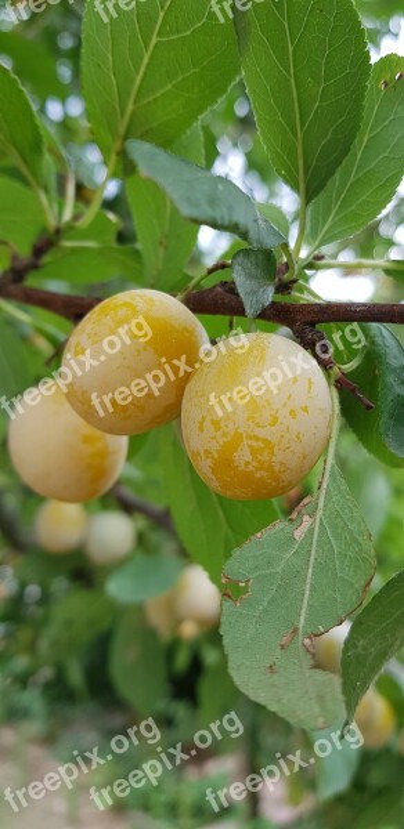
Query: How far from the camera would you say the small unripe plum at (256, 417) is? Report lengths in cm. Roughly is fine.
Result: 21
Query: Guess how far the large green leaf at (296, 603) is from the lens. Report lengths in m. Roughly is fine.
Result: 0.23
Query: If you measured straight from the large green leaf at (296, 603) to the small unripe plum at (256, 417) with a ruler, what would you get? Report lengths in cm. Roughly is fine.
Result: 4
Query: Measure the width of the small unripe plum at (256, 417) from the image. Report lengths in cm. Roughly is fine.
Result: 3
